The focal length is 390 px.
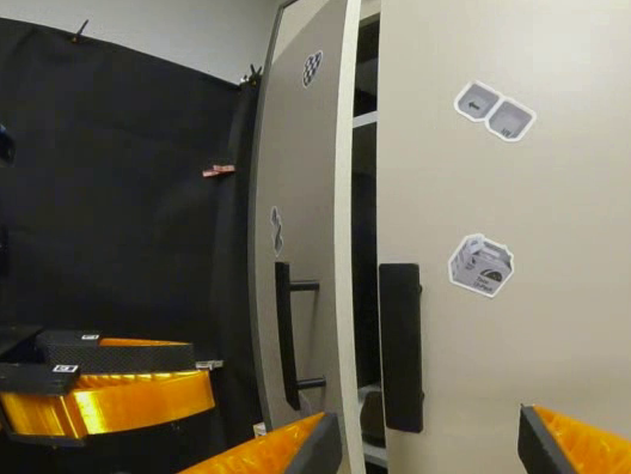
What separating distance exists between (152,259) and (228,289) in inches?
11.85

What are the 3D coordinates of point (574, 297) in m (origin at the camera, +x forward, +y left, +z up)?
(0.224, -0.183, -0.051)

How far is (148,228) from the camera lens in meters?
1.205

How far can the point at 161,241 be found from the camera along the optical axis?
4.027ft

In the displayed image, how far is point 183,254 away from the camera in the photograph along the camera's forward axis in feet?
4.147

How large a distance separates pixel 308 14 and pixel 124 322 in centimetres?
105.8

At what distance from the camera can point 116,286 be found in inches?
42.81

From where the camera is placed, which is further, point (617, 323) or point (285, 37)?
point (285, 37)

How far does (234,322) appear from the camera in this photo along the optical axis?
1.276 m

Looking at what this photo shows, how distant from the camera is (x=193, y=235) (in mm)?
1302

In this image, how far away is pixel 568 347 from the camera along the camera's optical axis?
22.4cm

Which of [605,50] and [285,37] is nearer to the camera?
[605,50]

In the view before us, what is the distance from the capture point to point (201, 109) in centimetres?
141.1

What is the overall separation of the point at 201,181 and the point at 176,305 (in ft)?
1.665

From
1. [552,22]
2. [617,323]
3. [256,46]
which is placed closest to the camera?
[617,323]

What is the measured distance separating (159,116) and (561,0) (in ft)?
4.474

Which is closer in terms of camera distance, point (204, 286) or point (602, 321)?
point (602, 321)

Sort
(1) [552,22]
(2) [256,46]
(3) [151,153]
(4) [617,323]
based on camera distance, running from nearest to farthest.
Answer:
(4) [617,323] < (1) [552,22] < (3) [151,153] < (2) [256,46]

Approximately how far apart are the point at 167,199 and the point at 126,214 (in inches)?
6.76

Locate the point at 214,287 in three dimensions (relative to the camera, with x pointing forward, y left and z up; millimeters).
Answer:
(1315, 367, -197)

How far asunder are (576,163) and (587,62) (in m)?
0.102

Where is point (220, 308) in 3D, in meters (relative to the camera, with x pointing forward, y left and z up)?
(1.313, 0.349, -0.278)

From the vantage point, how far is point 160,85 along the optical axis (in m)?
1.307
